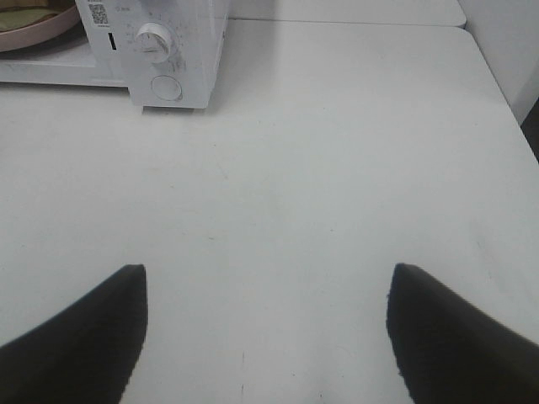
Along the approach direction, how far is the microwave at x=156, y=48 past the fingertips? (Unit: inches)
14.2 in

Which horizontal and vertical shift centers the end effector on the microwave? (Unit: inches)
4.3 in left and 2.0 in up

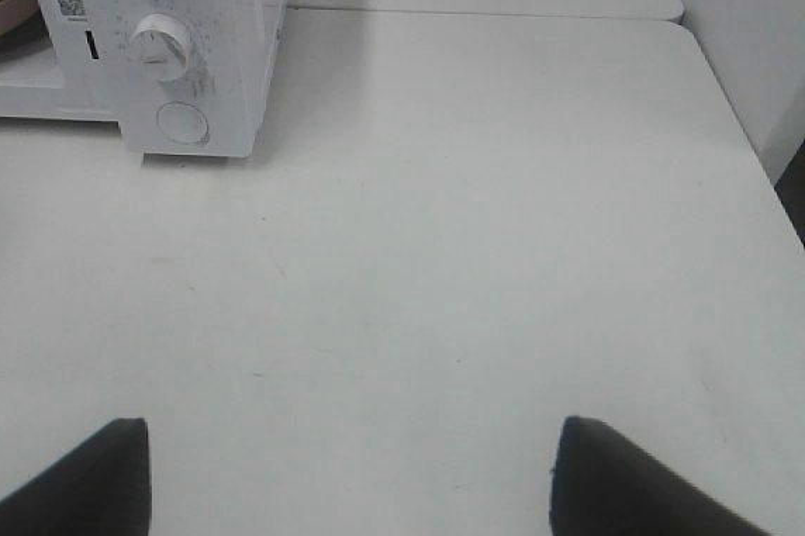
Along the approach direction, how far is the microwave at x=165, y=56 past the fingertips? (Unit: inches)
14.2 in

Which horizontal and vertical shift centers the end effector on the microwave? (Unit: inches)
4.3 in left and 1.9 in up

